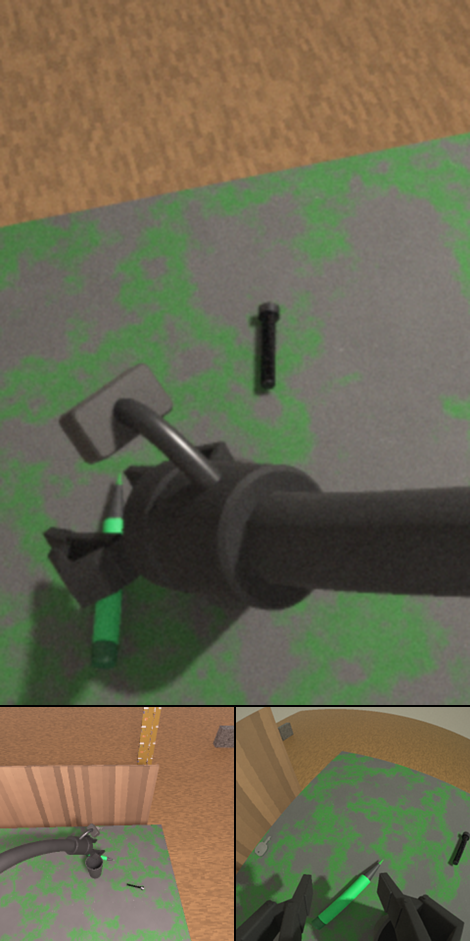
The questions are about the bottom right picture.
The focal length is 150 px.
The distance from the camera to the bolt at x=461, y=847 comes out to 224mm.
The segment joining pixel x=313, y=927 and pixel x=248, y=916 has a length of 124mm.
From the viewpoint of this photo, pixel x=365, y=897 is 204mm away.
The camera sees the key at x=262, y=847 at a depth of 249mm.
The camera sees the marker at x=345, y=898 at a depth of 189mm.
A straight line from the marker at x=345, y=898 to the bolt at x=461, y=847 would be 226mm long.
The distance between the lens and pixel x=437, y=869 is 221mm.
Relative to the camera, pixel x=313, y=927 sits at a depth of 178mm.
